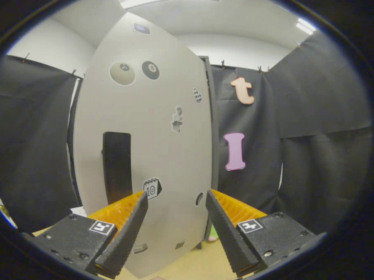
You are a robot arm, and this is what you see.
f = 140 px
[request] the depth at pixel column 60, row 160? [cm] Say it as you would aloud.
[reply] seventy-two centimetres
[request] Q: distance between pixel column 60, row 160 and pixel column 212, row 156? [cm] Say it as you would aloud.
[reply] one hundred thirteen centimetres
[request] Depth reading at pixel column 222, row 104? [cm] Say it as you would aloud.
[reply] ninety-three centimetres
